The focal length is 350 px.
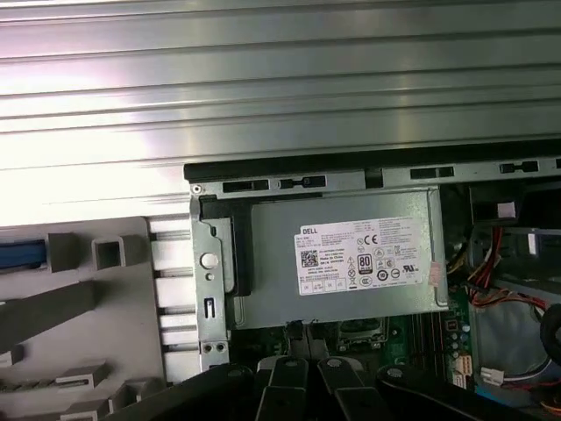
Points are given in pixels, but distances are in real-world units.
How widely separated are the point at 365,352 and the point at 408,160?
0.227m

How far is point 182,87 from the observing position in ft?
1.213

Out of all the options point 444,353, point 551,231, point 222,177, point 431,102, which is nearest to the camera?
point 222,177

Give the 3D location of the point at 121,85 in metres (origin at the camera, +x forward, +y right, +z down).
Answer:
(0.368, -0.170, -0.138)

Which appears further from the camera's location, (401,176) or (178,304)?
(178,304)

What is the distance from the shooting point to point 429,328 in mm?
351

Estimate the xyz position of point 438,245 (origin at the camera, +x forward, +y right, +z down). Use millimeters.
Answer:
(215, 99, 19)

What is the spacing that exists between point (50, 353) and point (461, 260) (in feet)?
1.356

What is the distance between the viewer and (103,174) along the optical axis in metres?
0.365

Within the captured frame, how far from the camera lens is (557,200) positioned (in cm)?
25.9

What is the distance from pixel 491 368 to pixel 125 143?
458 mm

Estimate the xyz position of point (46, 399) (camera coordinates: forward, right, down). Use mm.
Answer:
(349, -238, 188)

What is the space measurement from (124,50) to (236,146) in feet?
0.524

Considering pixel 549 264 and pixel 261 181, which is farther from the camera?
pixel 549 264

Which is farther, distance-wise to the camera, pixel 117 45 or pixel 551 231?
pixel 117 45

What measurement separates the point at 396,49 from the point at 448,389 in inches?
14.71

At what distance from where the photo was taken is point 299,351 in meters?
0.136

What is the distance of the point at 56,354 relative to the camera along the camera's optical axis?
35.3 centimetres

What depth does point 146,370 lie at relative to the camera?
0.357 metres

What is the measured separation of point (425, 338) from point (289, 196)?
0.806ft

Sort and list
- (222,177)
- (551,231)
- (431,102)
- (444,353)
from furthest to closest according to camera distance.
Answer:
(431,102), (444,353), (551,231), (222,177)

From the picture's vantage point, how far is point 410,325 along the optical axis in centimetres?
35.2

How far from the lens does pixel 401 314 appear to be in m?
0.214
